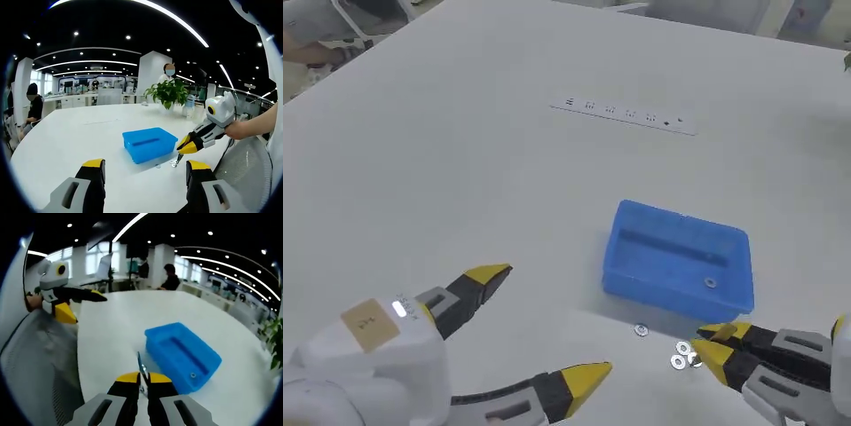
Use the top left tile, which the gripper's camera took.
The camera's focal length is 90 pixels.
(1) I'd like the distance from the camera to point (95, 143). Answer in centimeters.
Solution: 32.0 cm
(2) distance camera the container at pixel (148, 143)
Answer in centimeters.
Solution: 36.5 cm
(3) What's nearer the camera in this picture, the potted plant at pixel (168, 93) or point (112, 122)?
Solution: Point (112, 122)
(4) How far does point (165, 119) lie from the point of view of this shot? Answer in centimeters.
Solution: 68.5 cm
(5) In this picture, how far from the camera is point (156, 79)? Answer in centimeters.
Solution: 296.8 cm
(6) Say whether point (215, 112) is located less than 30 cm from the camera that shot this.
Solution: Yes
